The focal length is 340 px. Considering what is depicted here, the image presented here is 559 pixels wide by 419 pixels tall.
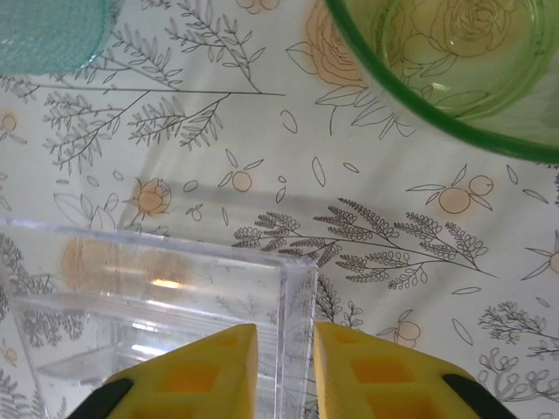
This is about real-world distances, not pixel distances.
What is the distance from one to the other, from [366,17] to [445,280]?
0.111m

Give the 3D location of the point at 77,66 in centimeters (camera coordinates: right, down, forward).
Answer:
(-9.4, -6.5, 15.5)

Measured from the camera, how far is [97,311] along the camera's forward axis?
18.6cm

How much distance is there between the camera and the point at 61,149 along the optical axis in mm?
174

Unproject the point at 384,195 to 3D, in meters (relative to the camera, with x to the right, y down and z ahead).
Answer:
(0.043, -0.006, 0.142)

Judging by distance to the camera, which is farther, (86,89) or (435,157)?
(86,89)

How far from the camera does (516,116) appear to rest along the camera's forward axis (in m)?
0.124

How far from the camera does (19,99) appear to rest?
174 mm

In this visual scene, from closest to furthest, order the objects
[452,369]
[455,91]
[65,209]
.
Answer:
[452,369] < [455,91] < [65,209]

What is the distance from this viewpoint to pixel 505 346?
0.142 m

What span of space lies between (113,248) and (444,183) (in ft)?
0.532

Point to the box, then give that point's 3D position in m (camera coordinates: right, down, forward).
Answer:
(175, 288), at (-0.055, 0.041, 0.175)

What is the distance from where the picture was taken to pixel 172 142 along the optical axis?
0.159 meters

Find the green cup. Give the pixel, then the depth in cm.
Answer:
[454,61], 12.6 cm

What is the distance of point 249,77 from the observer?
14.6 centimetres

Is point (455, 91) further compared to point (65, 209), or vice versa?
point (65, 209)

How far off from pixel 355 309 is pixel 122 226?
12.2 centimetres

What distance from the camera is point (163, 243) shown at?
17.0 centimetres

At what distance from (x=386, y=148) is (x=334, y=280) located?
0.202 ft
